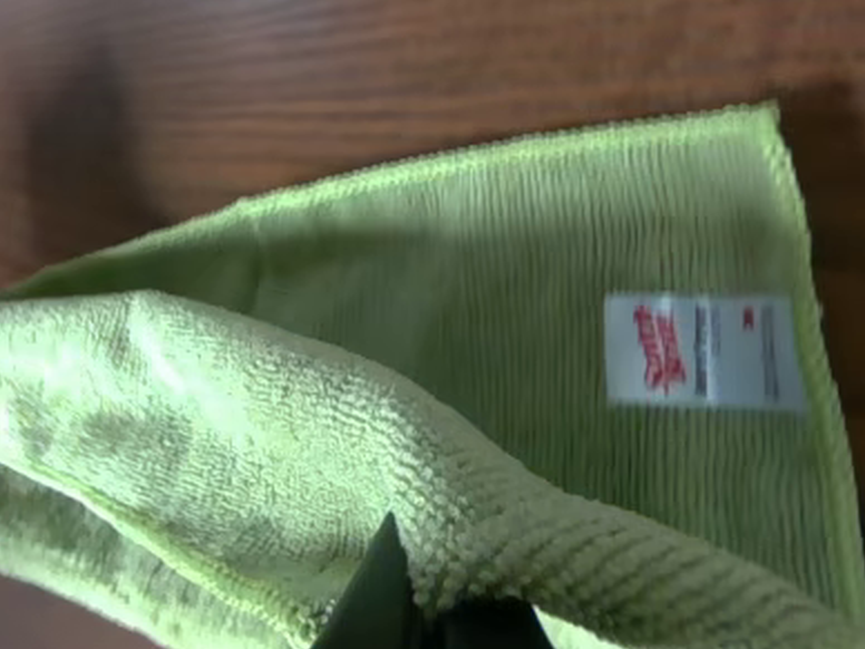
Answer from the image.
Question: Test: the white tag width greater than 0.92 centimeters? Answer yes or no.
Answer: yes

Question: What distance is there between the cloth at (210,456) and the white tag at (701,351)?
Answer: 11.7 centimeters

Question: I want to know how far the white tag is from the camera.
Answer: 14.2 centimeters

